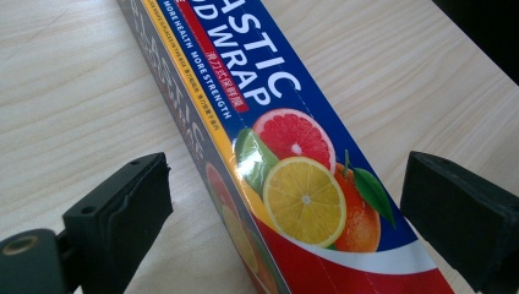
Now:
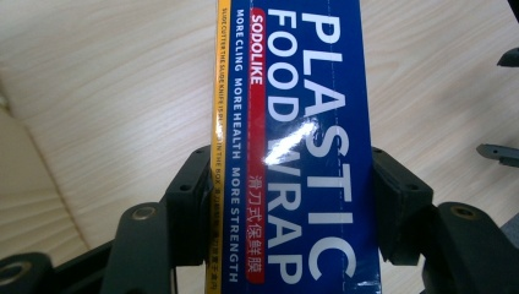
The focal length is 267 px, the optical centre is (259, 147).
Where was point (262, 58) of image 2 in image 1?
out of view
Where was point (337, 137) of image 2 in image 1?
moved
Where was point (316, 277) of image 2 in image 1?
moved
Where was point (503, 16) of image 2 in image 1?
[496, 85]
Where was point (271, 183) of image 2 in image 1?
moved
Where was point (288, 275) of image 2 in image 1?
moved
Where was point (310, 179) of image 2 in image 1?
moved
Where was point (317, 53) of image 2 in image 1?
out of view
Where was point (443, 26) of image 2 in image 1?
[419, 101]
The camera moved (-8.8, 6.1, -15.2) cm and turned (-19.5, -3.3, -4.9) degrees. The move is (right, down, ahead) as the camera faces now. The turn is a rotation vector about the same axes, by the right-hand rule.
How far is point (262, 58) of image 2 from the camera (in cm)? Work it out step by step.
In image 1: out of view, so can't triangulate
Depth ≈ 9.5 cm
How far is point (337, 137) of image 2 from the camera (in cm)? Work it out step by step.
In image 1: it moved, so can't triangulate
Depth ≈ 9.2 cm
